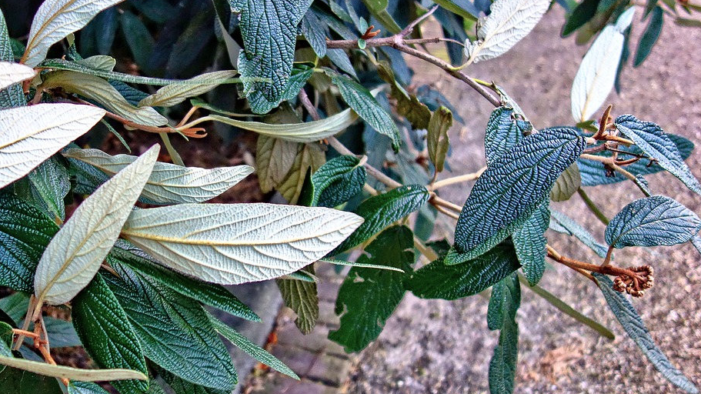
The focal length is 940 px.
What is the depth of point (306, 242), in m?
0.525
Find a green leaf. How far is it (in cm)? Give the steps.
Pixel: (238, 238)
Edges: (125, 238), (362, 221)
Size in the image = sqrt((362 - 125)**2 + (238 - 221)**2) = 238 px
Physical size ~ 13.1 cm
Distance = focal length * physical size / size in the image = 940 * 13.1 / 238 = 51.7 cm
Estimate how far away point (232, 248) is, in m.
0.520
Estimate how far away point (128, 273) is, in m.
0.549
